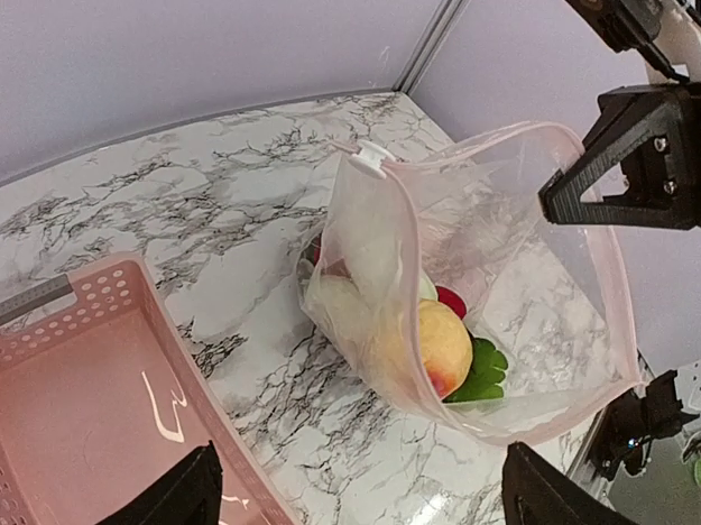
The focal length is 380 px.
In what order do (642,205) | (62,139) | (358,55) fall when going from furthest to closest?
(358,55)
(62,139)
(642,205)

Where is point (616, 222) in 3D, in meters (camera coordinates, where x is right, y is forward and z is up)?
(0.125, 0.147, 0.020)

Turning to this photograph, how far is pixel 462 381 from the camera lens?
0.227 m

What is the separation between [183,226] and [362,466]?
31.9 cm

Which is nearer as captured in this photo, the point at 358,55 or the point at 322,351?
the point at 322,351

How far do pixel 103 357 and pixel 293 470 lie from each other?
0.669 ft

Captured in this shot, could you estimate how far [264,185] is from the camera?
0.476m

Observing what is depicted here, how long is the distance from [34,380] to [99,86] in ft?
1.138

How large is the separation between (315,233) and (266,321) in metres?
0.134

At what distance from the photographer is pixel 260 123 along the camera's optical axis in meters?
0.541

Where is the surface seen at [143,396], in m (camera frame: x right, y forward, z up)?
(-0.186, 0.289, -0.118)

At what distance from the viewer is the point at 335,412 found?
13.86 inches

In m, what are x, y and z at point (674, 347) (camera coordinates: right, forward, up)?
(0.631, 0.536, -0.160)

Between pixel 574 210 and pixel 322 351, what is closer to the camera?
pixel 574 210

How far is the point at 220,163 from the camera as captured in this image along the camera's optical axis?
470 millimetres

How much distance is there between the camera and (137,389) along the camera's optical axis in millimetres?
290

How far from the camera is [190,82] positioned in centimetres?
46.3

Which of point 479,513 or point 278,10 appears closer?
point 479,513

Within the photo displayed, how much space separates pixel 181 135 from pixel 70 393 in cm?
36.1

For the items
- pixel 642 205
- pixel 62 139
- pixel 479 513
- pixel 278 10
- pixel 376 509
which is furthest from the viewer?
pixel 278 10

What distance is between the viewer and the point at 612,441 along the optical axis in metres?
0.443

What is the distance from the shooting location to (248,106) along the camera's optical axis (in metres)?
0.571

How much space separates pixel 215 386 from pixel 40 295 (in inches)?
6.93
